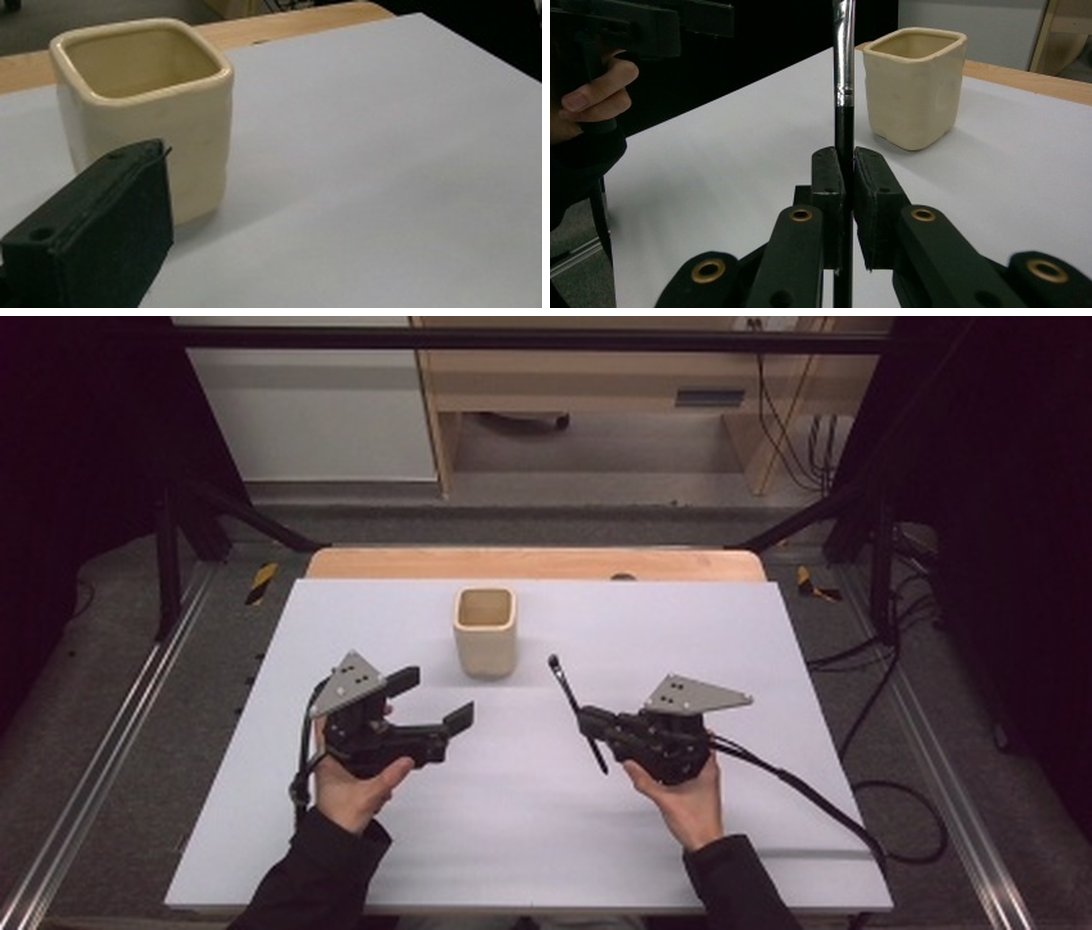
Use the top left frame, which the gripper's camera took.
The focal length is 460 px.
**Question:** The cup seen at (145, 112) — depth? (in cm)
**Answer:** 22.6 cm.

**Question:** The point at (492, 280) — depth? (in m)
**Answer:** 0.292 m.

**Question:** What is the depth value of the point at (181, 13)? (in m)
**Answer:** 1.875 m.

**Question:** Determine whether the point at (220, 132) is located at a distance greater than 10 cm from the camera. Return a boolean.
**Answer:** True

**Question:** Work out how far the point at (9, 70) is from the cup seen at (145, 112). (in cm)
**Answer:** 29.3 cm.

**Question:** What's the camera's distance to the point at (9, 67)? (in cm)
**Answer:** 45.1 cm.

